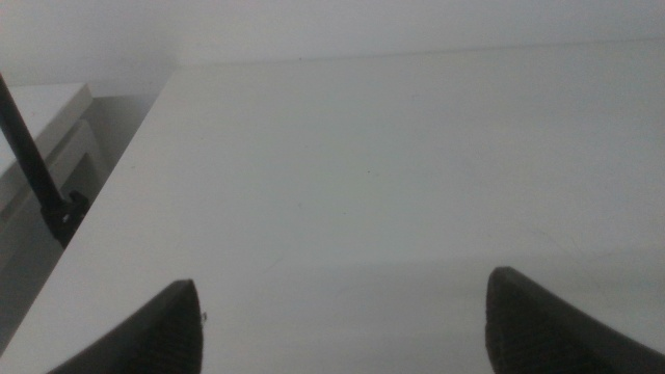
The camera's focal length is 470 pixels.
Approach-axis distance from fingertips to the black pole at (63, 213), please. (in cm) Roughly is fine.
32
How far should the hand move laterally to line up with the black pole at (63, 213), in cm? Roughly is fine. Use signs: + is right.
-27
